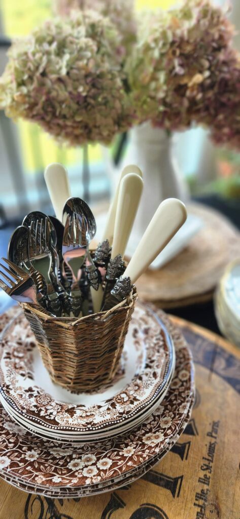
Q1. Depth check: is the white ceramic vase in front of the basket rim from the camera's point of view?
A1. No

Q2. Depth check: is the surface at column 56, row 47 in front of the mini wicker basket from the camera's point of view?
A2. No

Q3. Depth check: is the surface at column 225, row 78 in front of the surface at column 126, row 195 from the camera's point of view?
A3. No

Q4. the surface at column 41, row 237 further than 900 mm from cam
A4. No

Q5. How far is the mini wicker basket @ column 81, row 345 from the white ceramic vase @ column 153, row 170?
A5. 522 mm

